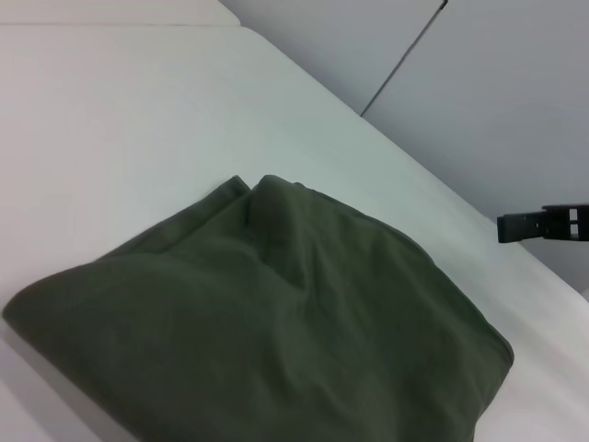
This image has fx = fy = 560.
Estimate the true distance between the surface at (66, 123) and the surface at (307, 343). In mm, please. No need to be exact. 221 mm
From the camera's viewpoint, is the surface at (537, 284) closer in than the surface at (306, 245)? No
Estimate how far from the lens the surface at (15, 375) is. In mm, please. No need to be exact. 231 mm
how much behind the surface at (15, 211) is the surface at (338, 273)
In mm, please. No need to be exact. 61 mm
